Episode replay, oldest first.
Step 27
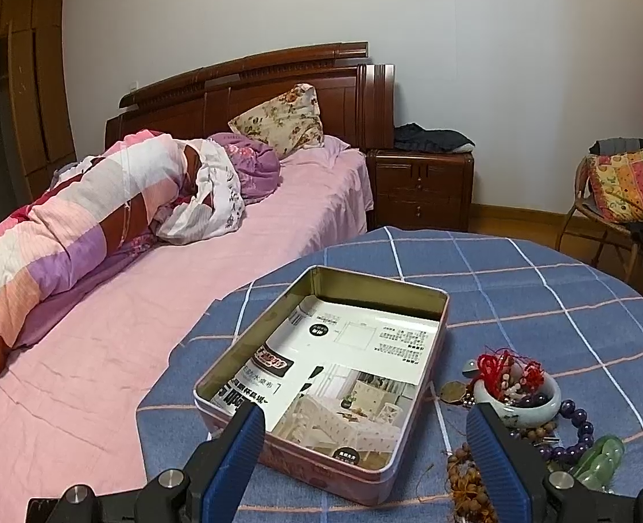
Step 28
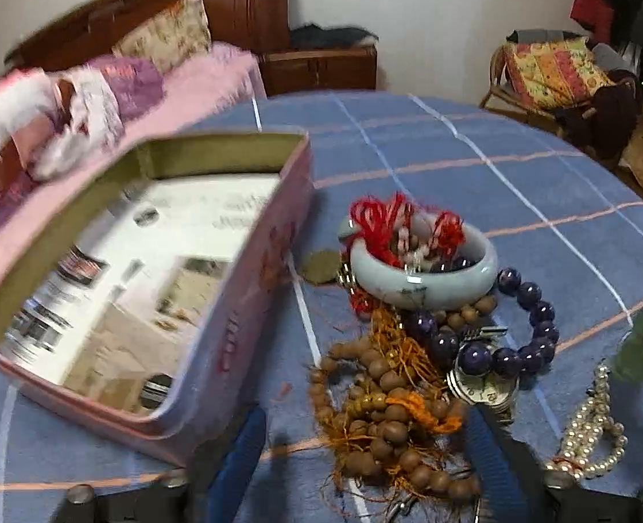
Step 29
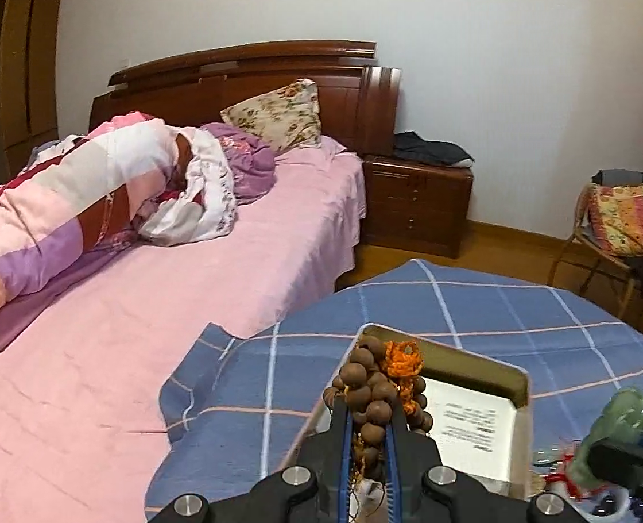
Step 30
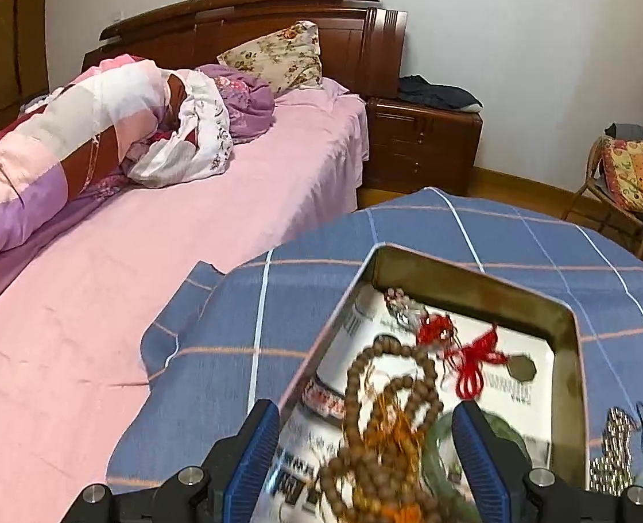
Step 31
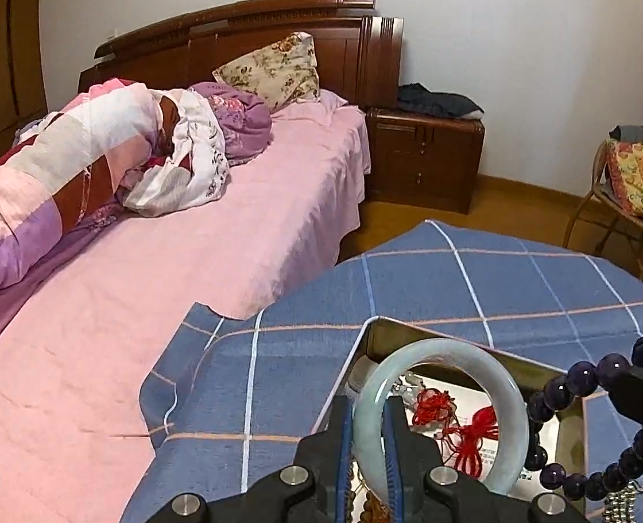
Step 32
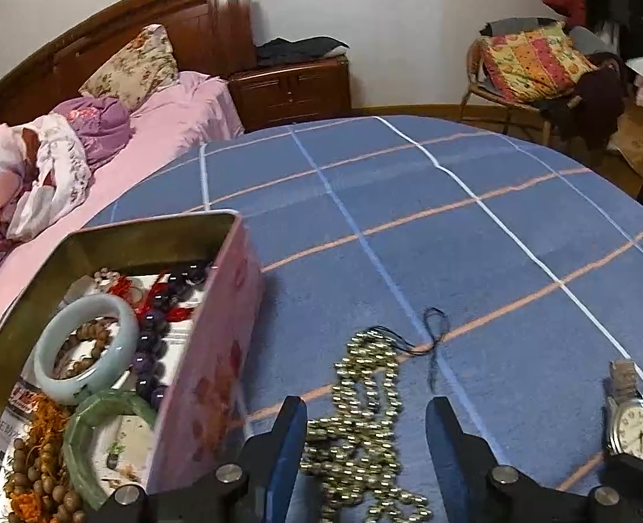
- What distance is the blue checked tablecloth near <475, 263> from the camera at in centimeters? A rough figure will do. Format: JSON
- {"answer_cm": 19}
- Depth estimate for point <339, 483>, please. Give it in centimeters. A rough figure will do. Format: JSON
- {"answer_cm": 11}
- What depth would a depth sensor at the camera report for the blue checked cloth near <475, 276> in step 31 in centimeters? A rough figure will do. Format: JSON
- {"answer_cm": 31}
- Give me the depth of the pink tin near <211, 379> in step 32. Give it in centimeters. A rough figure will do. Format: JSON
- {"answer_cm": 13}
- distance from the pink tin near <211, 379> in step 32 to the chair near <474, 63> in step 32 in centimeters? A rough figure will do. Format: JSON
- {"answer_cm": 148}
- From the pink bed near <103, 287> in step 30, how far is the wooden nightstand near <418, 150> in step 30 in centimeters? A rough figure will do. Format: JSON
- {"answer_cm": 143}
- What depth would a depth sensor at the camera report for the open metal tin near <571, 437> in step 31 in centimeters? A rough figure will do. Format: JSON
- {"answer_cm": 15}
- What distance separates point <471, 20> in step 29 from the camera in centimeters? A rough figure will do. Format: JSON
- {"answer_cm": 148}
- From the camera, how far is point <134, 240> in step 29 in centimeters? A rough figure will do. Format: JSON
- {"answer_cm": 85}
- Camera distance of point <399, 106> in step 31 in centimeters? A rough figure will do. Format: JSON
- {"answer_cm": 153}
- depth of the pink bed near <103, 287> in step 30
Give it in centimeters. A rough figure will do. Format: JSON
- {"answer_cm": 49}
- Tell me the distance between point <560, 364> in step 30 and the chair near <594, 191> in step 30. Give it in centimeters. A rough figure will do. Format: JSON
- {"answer_cm": 126}
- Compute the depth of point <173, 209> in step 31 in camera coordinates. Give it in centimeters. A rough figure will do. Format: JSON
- {"answer_cm": 76}
